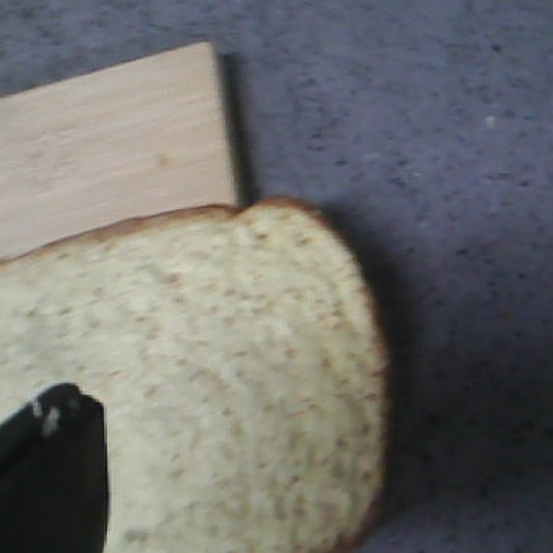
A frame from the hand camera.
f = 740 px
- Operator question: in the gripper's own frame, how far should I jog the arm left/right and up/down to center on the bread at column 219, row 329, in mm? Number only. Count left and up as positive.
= 34, -31
